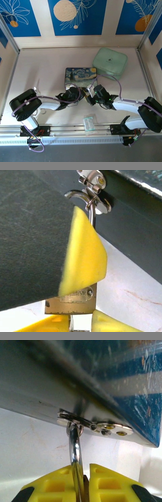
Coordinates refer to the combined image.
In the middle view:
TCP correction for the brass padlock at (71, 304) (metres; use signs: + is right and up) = [-0.005, 0.020]
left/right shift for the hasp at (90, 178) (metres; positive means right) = 0.006
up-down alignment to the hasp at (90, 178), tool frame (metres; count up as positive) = 0.076
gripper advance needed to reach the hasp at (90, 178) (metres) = 0.031
